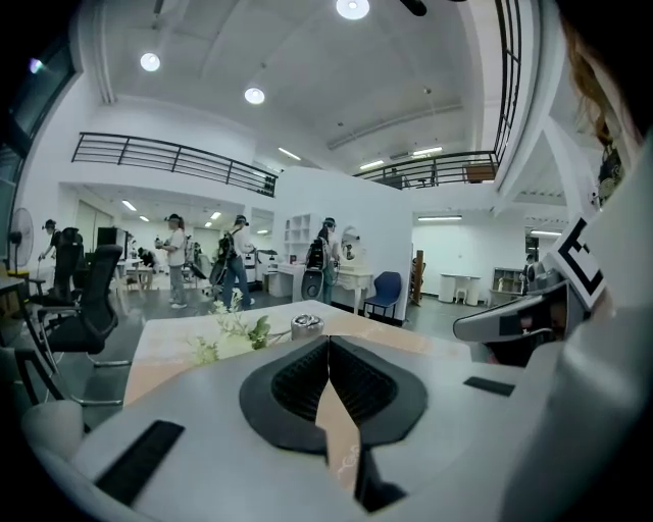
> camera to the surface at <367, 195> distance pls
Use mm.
Depth: 2574mm.
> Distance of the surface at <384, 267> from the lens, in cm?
It's about 237cm away.
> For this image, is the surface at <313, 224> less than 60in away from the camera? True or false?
false
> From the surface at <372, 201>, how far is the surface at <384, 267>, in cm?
Approximately 116cm.
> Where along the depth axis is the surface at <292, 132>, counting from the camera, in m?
4.84m.
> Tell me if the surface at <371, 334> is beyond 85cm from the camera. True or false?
false
